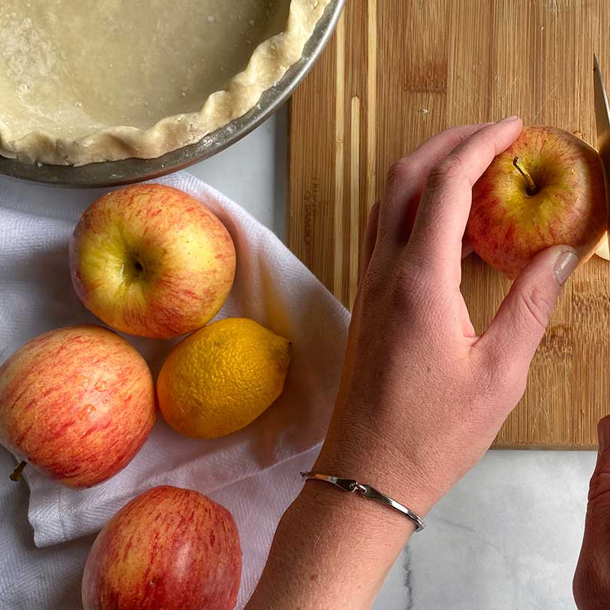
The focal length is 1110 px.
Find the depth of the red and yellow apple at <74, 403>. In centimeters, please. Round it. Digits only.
49

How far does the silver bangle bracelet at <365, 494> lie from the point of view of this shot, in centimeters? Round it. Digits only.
45

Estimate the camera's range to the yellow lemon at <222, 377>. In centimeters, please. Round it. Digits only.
50

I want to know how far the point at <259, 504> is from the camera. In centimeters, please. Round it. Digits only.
54

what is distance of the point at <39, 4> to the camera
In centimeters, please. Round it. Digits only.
53

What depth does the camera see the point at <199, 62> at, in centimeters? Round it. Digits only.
52

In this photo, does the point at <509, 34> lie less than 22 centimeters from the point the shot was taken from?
No

